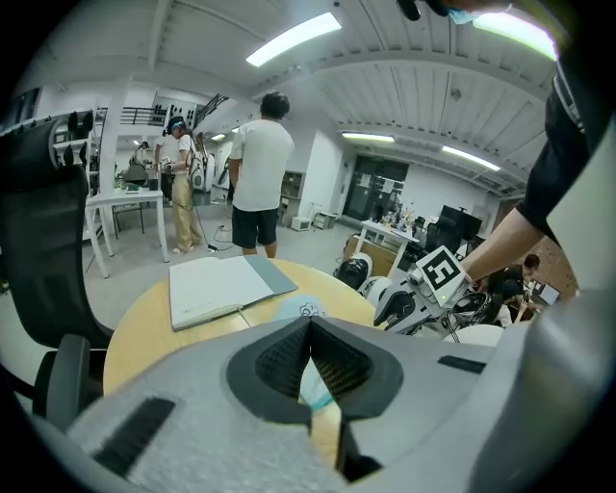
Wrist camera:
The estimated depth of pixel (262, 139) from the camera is 0.86 metres.
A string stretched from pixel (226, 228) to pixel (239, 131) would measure 2.14 metres.
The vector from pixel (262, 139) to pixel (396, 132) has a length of 3.40 metres.
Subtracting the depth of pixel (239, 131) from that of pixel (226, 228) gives 1.77 metres.
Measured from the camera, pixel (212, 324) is 0.23 metres away.
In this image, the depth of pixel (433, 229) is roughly 1.72 metres.
